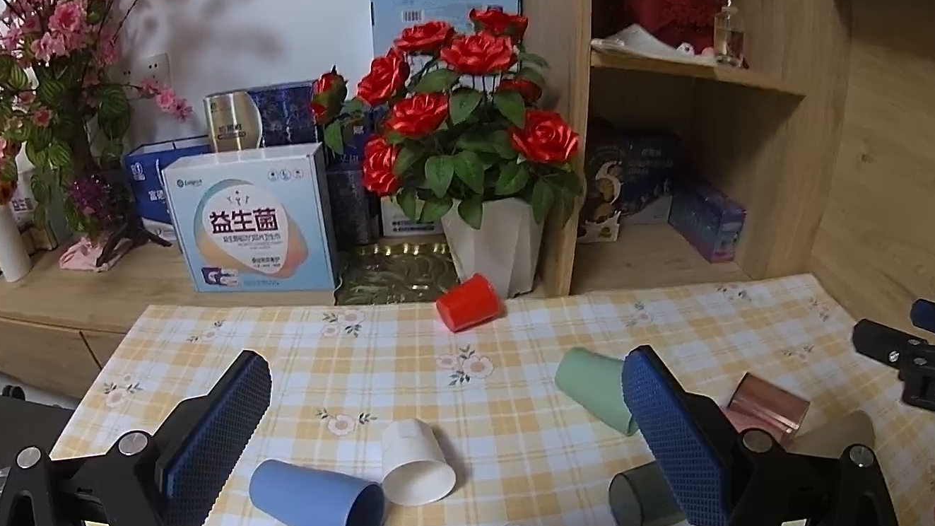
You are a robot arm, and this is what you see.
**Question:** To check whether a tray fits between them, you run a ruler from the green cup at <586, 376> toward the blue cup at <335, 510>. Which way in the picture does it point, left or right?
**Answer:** left

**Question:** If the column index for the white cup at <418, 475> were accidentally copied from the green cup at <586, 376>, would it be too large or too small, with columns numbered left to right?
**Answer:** too large

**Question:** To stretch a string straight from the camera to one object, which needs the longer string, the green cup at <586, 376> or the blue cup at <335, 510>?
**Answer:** the green cup

